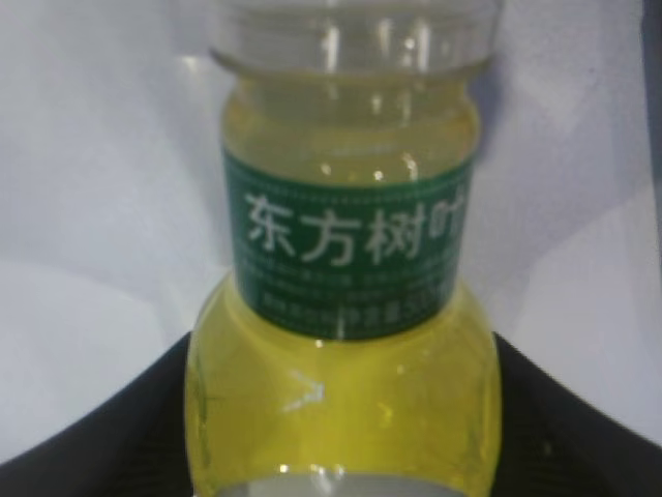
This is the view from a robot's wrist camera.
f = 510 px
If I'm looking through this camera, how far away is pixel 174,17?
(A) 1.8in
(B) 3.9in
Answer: (B) 3.9in
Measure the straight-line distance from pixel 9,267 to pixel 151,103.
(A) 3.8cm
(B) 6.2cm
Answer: (B) 6.2cm
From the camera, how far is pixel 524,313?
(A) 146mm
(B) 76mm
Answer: (A) 146mm
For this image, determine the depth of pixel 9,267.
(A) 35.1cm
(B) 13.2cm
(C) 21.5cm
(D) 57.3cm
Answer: (B) 13.2cm
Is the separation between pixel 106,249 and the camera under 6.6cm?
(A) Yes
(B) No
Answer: (B) No
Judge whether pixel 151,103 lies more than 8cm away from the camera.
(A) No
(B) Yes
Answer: (B) Yes
